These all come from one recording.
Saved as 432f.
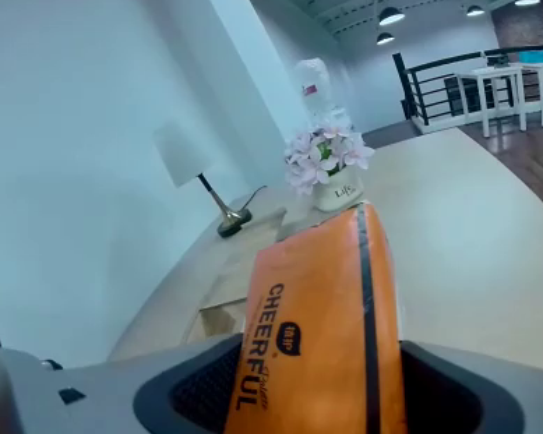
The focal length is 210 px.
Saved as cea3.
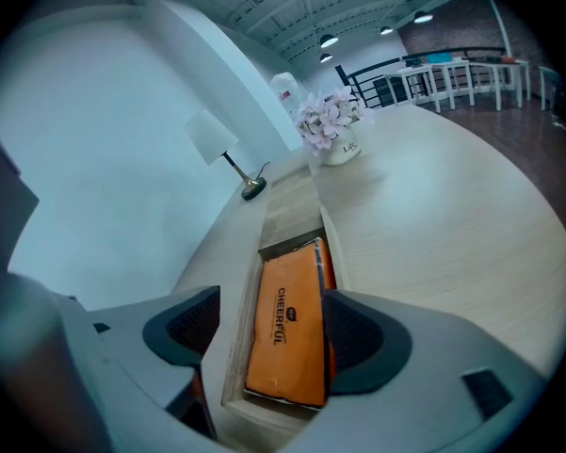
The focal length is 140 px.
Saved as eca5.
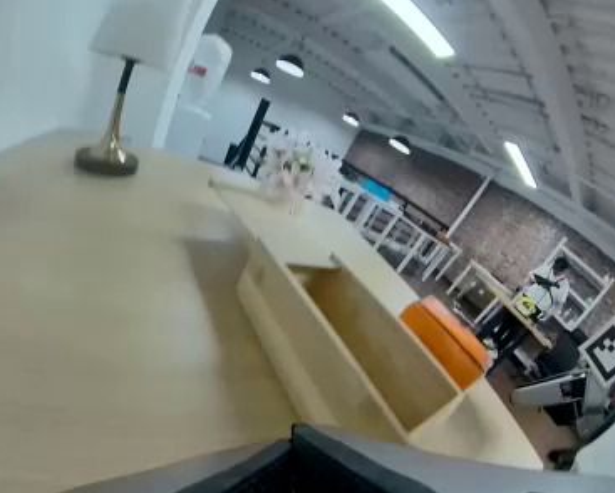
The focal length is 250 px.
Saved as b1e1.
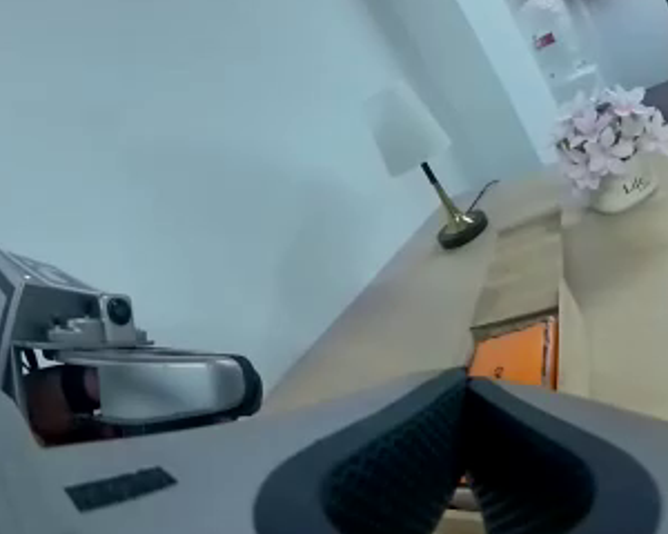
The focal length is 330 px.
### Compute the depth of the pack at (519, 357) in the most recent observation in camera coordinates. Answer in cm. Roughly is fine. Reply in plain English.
I'd estimate 26 centimetres.

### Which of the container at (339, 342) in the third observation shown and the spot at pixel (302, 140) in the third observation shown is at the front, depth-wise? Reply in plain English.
The container at (339, 342) in the third observation shown, I think.

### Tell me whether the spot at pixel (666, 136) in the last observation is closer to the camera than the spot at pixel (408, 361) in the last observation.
yep

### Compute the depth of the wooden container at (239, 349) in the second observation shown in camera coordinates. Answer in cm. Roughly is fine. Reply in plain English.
12 centimetres from the camera.

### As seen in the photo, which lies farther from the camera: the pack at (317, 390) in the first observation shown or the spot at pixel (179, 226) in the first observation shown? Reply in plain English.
The spot at pixel (179, 226) in the first observation shown is farther.

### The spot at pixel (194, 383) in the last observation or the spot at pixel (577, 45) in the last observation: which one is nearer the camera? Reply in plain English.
It looks like the spot at pixel (194, 383) in the last observation is nearer.

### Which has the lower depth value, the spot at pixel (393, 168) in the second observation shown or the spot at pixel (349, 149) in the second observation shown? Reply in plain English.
The spot at pixel (393, 168) in the second observation shown is nearer the lens.

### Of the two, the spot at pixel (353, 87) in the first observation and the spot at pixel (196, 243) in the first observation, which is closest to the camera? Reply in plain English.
The spot at pixel (196, 243) in the first observation sits closer.

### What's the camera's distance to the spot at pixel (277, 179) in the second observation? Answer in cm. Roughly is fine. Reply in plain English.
36 centimetres.

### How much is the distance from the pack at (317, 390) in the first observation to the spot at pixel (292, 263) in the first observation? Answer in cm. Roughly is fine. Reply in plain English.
That's roughly 6 centimetres.

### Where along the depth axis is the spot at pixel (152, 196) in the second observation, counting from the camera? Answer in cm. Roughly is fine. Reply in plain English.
I'd say 45 centimetres.

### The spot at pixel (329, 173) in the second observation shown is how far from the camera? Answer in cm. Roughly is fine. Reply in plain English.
About 38 centimetres.

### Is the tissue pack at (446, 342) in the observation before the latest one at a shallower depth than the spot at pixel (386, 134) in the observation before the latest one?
yep

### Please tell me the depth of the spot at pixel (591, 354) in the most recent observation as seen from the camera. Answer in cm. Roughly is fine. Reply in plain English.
The camera is 28 centimetres from the spot at pixel (591, 354) in the most recent observation.

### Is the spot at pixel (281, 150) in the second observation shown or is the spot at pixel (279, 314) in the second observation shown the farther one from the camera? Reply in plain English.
It would be the spot at pixel (281, 150) in the second observation shown.

